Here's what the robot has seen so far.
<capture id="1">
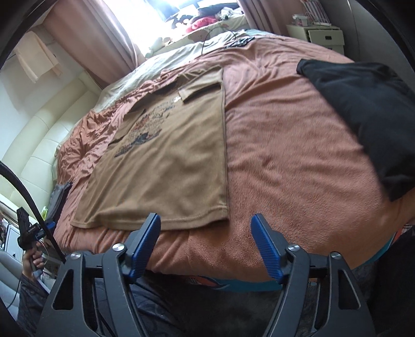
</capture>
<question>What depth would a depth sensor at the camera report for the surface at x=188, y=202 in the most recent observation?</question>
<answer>Approximately 9.0 inches.</answer>
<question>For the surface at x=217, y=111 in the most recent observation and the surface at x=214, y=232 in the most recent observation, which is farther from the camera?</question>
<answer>The farther one is the surface at x=217, y=111 in the most recent observation.</answer>
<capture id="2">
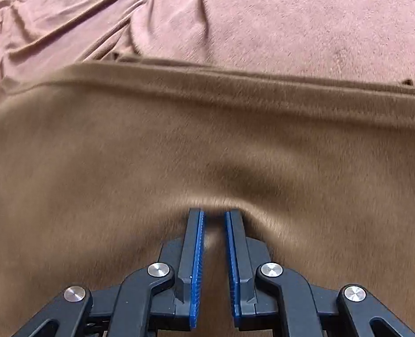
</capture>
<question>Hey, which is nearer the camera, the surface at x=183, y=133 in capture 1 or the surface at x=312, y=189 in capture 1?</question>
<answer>The surface at x=312, y=189 in capture 1 is closer to the camera.</answer>
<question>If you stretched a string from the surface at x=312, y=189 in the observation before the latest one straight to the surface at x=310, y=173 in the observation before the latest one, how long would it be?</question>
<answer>That's roughly 0.9 inches.</answer>
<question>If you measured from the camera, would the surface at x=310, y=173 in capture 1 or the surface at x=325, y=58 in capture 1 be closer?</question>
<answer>The surface at x=310, y=173 in capture 1 sits closer.</answer>
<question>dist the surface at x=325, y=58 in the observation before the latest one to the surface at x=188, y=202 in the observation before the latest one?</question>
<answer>I'd say 22.2 inches.</answer>
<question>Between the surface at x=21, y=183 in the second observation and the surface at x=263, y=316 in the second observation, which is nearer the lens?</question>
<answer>The surface at x=263, y=316 in the second observation is closer to the camera.</answer>
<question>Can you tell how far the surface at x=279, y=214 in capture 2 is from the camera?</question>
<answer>The camera is 4.8 inches from the surface at x=279, y=214 in capture 2.</answer>
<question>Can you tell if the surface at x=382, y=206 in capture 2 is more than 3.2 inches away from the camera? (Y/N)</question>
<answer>Y</answer>
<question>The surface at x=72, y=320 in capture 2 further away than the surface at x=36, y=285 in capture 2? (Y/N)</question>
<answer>N</answer>
